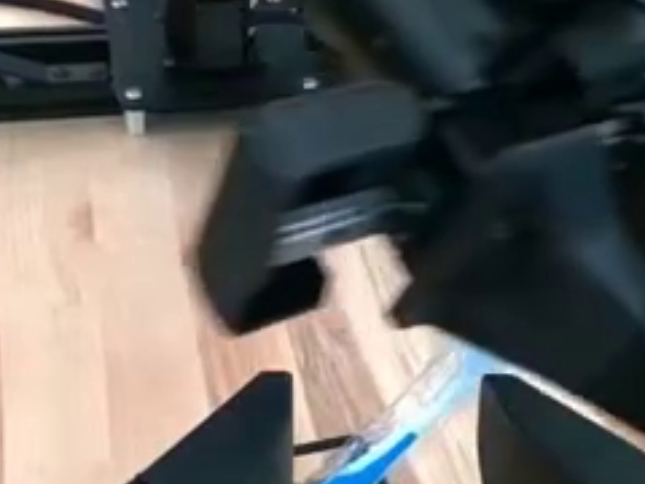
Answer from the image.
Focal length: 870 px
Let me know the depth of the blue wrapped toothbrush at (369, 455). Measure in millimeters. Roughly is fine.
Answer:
253 millimeters.
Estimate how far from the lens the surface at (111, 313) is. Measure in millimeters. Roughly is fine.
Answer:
418 millimeters.
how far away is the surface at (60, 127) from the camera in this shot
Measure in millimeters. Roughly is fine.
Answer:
519 millimeters.
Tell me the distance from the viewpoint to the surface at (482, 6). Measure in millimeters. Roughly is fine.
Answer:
197 millimeters.
